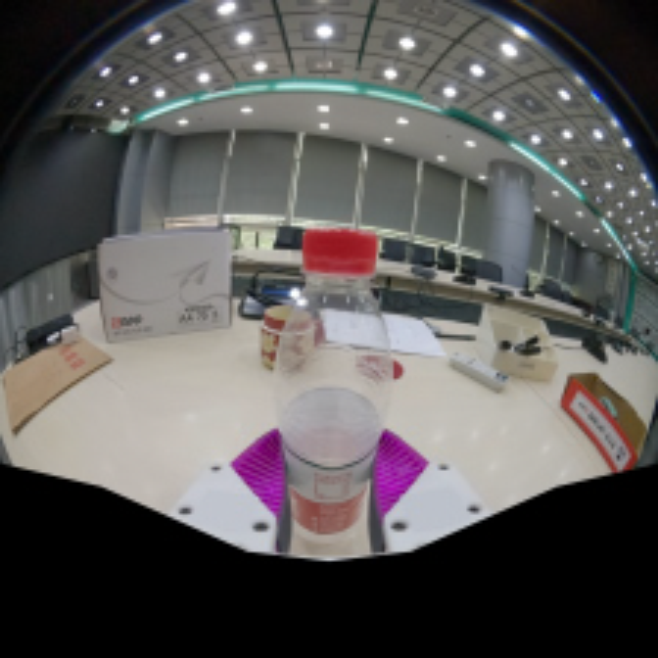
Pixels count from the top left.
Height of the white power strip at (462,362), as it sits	1 inch
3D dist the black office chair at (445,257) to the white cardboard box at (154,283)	235 inches
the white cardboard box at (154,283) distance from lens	17 inches
